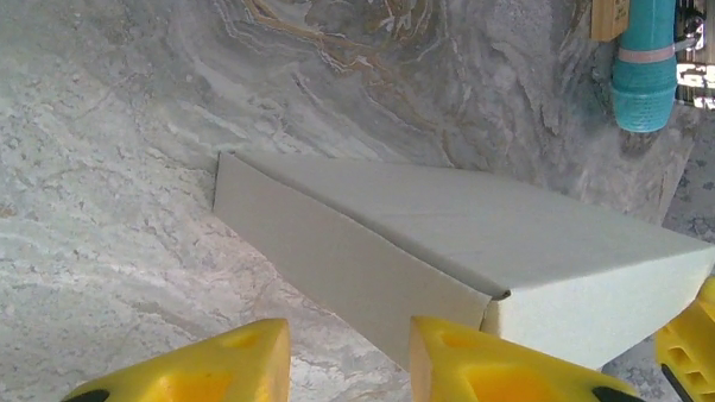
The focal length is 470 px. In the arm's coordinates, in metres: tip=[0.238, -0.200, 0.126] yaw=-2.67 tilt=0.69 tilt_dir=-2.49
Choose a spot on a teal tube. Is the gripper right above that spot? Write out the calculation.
Teal tube: at (645, 82)
Spot straight below the gripper: (158, 184)
Error right in the picture ≈ 0.360 m
Error up in the picture ≈ 0.005 m
Picture right, in the arm's axes = (cos(yaw), sin(yaw)) = (cos(-2.67), sin(-2.67)) = (-0.891, -0.454)
Picture up, in the arm's axes = (-sin(yaw), cos(yaw)) = (0.454, -0.891)
Move = error right × picture right + error up × picture up = 0.360 × (-0.891, -0.454) + 0.005 × (0.454, -0.891) = (-0.318, -0.168) m
Goal = tip + move = (0.238, -0.200) + (-0.318, -0.168) = (-0.080, -0.368) m
Length of the move = √((-0.318)² + (-0.168)²) = 0.360 m
Lined up (within 0.02 m)? 0.360 ≥ 0.02, so no
